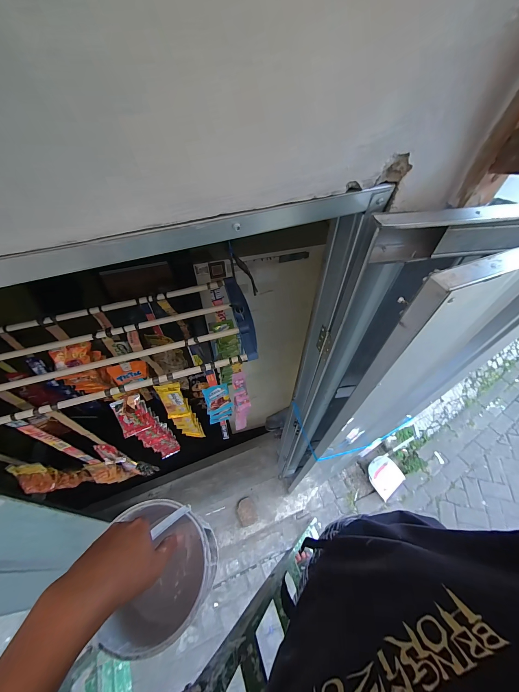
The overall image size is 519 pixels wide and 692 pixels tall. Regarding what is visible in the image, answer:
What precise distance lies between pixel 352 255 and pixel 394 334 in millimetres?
162

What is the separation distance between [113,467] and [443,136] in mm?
1268

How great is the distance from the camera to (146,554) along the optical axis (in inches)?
11.13

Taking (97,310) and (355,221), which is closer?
(355,221)

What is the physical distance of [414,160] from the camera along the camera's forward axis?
0.365 m

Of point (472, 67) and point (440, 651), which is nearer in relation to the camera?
point (440, 651)

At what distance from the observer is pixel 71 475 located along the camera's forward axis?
948 mm

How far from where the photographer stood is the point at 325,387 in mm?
895

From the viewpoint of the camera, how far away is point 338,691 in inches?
7.26

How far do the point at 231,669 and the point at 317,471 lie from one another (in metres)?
1.927

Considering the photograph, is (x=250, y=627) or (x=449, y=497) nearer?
(x=250, y=627)

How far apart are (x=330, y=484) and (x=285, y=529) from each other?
476mm

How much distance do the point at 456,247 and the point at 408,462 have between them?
2.334 metres

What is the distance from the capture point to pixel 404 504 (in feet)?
6.725

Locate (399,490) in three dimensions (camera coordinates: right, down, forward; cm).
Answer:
(110.6, 114.5, 212.3)

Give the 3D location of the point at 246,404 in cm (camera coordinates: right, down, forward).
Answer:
(-4.1, 18.2, 83.5)

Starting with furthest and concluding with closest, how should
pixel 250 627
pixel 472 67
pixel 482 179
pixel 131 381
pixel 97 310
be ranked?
pixel 131 381
pixel 97 310
pixel 250 627
pixel 482 179
pixel 472 67

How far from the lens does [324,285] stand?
0.606 metres

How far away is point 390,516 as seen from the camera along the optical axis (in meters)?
0.496

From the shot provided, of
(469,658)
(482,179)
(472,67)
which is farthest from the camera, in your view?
(482,179)

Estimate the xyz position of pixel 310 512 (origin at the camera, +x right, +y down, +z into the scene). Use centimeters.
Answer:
(38.6, 127.3, 204.4)

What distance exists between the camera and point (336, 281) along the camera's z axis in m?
0.566

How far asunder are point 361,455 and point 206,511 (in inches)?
50.08
